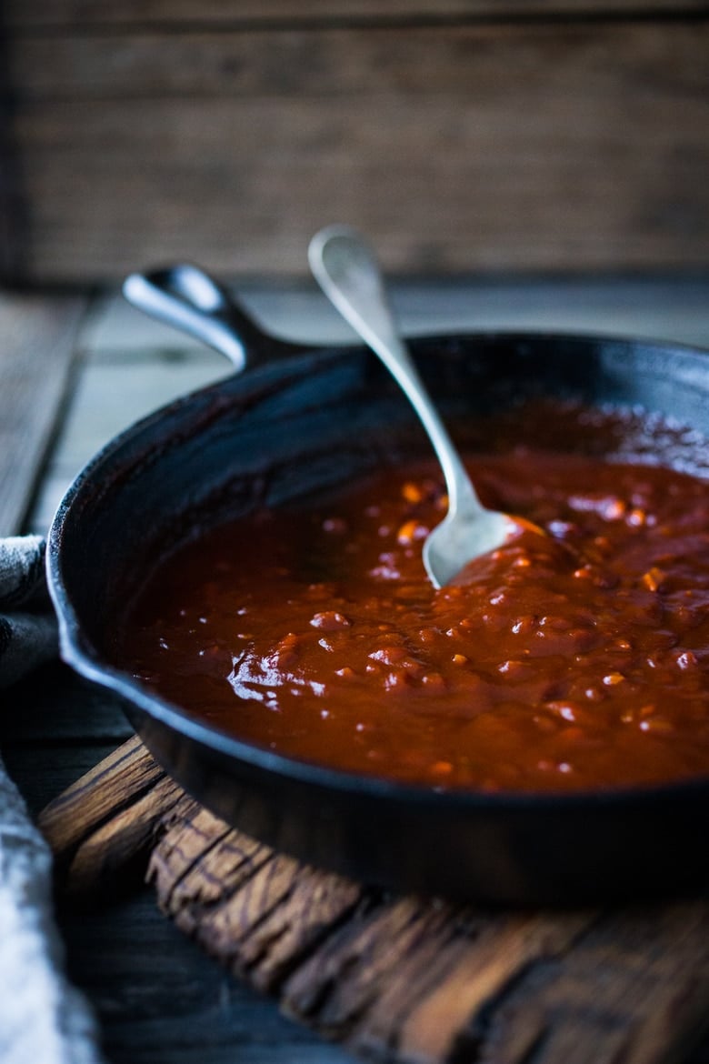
In three-dimensional space, how far apart are the black skillet handle at <204, 314> and the silver spoon in sauce at <384, 340> in cm?

The vector from the black skillet handle at <204, 314> to the silver spoon in sauce at <384, 340> has a length of 7.8 centimetres.

What is the distance between the camera and the black skillet handle at <204, 314> in cm?

In this image, the depth of the black skillet handle at <204, 314> is roughly 73.8 centimetres.

Where along the depth axis is the silver spoon in sauce at <384, 340>, counting from the camera in cm?

The camera is separated from the silver spoon in sauce at <384, 340> by 73.7 centimetres.

